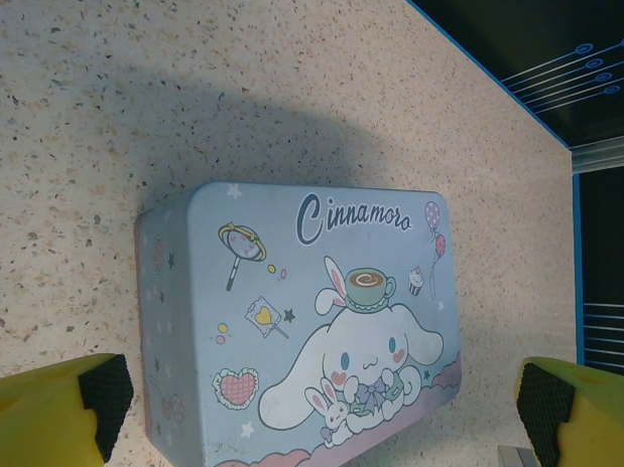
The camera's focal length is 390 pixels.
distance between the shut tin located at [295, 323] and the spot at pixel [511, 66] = 48 cm
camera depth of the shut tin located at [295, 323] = 17 cm
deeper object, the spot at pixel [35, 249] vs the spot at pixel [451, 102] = The spot at pixel [451, 102]
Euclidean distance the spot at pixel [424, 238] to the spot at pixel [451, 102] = 24 cm
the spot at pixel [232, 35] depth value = 25 cm
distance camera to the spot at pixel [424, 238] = 23 cm
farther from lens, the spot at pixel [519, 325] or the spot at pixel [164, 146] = The spot at pixel [519, 325]
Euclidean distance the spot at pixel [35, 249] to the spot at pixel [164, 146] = 8 cm
